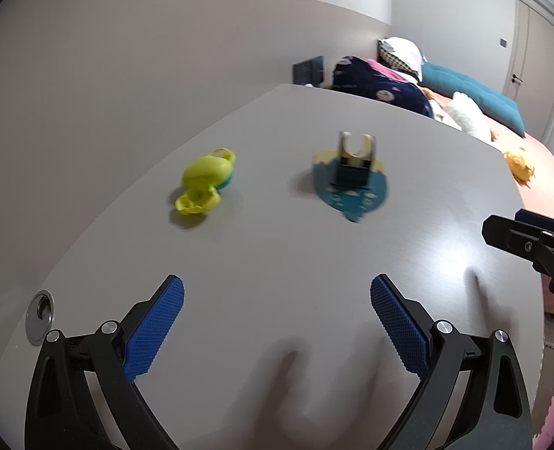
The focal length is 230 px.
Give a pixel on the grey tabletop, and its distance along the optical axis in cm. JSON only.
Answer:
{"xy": [277, 261], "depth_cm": 17.4}

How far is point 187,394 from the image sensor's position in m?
0.111

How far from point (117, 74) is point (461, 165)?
1.453 ft

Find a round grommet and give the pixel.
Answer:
(42, 316)

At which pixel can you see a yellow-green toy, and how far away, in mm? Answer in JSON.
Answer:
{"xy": [203, 182], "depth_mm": 202}

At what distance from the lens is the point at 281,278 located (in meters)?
0.165

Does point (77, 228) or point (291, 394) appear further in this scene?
point (77, 228)

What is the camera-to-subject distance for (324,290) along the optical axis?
0.156m

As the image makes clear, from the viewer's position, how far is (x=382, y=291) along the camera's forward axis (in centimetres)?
9.9

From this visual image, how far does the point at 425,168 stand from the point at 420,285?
165 mm

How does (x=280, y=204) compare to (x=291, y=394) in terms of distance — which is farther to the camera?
(x=280, y=204)

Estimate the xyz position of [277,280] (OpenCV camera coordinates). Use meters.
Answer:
(0.000, 0.040, 0.164)

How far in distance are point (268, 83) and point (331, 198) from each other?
329 millimetres

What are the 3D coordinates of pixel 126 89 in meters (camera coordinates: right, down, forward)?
(-0.165, -0.145, 0.183)

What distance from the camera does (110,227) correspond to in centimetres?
20.4

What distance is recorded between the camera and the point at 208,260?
17.7 cm

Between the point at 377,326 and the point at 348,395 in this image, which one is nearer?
the point at 348,395

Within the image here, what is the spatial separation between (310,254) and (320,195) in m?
0.067

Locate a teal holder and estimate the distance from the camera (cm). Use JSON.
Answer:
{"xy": [351, 176], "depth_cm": 21.5}

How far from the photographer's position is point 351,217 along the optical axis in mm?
198

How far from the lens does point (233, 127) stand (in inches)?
12.53
